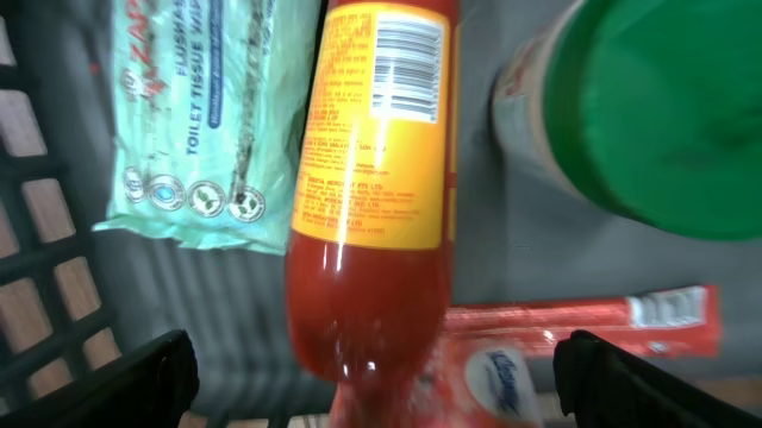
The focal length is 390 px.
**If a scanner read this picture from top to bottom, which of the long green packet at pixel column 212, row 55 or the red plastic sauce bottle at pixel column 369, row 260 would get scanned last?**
the red plastic sauce bottle

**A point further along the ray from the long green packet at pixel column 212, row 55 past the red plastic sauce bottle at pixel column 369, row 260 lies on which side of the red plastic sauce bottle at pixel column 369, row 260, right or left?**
right

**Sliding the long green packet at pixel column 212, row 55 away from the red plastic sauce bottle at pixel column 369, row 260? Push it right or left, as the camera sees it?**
left

